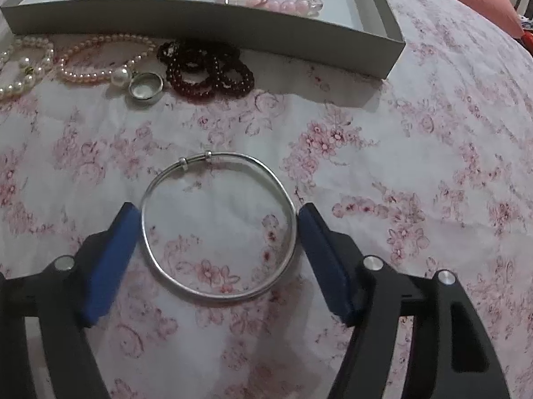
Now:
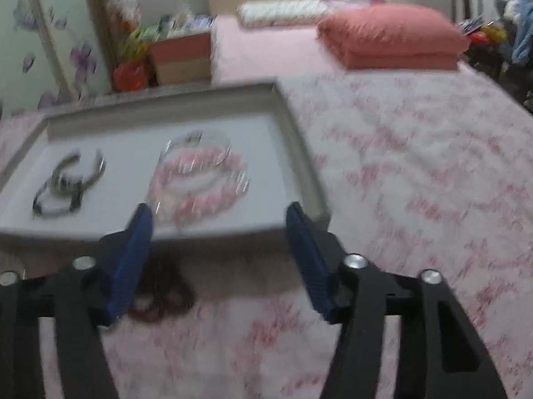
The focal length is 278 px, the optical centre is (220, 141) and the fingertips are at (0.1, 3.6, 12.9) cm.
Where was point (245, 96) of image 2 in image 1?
out of view
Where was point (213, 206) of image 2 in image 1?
[285, 11]
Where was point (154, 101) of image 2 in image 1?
out of view
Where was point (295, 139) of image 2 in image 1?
out of view
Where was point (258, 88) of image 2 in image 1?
out of view
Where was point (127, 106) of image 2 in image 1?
out of view
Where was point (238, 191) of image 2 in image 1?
[311, 8]
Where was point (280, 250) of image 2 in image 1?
[345, 68]
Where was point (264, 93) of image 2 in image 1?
out of view
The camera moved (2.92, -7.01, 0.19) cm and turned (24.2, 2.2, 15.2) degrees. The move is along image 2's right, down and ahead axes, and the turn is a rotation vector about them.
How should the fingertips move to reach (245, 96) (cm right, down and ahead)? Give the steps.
In image 1: out of view, so can't triangulate
Depth ≈ 32.4 cm
Right of the camera = (x - centre x) * depth / focal length = (245 - 220) * 32.4 / 278 = 2.9 cm
Down from the camera = (y - centre y) * depth / focal length = (96 - 141) * 32.4 / 278 = -5.2 cm
From the fingertips = (right, down, depth) - fingertips = (2.9, -5.2, 32.4) - (0.1, 3.6, 12.9) = (2.8, -8.8, 19.5) cm
Between the fingers? no
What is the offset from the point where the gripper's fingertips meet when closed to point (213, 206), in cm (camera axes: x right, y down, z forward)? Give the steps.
In image 1: (285, 11)
Lens distortion: too large to triangulate
Depth ≈ 21.1 cm
Right of the camera = (x - centre x) * depth / focal length = (213 - 220) * 21.1 / 278 = -0.5 cm
Down from the camera = (y - centre y) * depth / focal length = (206 - 141) * 21.1 / 278 = 4.9 cm
From the fingertips = (right, down, depth) - fingertips = (-0.5, 4.9, 21.1) - (0.1, 3.6, 12.9) = (-0.6, 1.3, 8.2) cm
Between the fingers? no
